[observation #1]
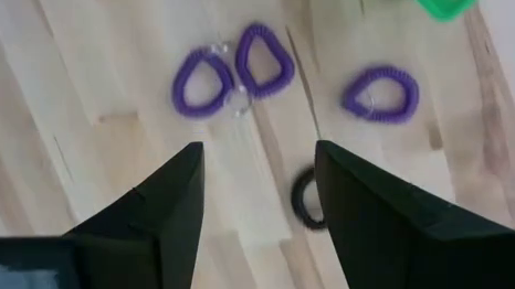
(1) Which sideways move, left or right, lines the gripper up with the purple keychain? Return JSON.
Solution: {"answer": "right"}
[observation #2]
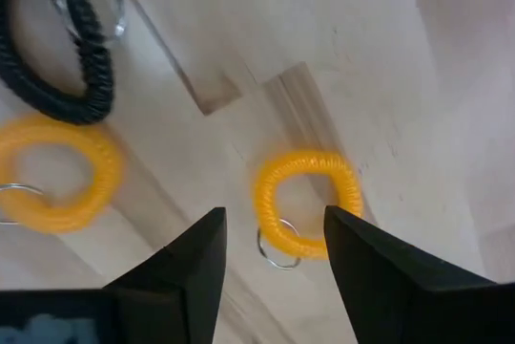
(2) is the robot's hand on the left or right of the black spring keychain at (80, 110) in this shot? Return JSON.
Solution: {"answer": "right"}
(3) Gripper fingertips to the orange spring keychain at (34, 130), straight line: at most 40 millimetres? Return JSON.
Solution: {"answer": false}
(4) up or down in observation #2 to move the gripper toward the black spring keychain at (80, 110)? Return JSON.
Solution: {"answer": "up"}
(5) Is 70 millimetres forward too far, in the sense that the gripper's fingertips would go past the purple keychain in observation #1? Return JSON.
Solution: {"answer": false}
